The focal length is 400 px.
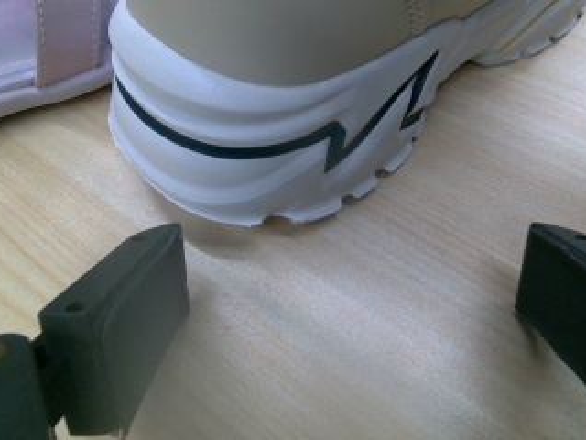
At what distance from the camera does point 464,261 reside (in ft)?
0.340

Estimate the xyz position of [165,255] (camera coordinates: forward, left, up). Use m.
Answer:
(0.080, 0.025, -0.007)

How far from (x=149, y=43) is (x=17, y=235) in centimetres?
7.7

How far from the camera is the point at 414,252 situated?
10.6 cm

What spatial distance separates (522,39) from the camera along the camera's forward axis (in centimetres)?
12.9

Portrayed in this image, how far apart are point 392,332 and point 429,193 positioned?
1.67 inches

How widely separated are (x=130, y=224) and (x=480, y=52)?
0.121 m

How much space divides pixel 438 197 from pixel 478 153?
22 mm

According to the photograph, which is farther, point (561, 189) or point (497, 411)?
point (561, 189)

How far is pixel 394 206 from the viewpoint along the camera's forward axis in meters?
0.113

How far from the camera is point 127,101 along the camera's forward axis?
0.278 ft

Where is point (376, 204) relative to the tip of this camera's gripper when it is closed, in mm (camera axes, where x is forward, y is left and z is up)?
(2, -9, 11)

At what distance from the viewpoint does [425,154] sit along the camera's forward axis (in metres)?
0.121

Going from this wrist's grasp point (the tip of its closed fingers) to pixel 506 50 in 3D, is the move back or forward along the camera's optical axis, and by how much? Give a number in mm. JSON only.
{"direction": "forward", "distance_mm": 19}

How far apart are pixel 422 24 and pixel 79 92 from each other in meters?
0.109

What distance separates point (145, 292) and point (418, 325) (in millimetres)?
64

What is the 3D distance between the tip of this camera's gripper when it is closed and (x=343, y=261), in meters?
0.007

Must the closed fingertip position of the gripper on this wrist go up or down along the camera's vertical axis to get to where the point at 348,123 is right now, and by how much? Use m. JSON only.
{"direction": "up", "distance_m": 0.029}

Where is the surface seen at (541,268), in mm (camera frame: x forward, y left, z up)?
(76, -50, -10)

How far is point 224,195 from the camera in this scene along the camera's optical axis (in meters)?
0.090

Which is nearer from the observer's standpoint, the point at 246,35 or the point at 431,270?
the point at 246,35

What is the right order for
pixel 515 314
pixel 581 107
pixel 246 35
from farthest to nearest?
1. pixel 581 107
2. pixel 515 314
3. pixel 246 35

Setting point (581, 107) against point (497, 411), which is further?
point (581, 107)

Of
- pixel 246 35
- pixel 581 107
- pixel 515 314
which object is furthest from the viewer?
pixel 581 107

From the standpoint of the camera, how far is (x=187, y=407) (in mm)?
92

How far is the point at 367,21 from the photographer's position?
0.255 feet

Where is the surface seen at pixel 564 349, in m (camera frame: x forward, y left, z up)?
(0.072, -0.051, -0.024)
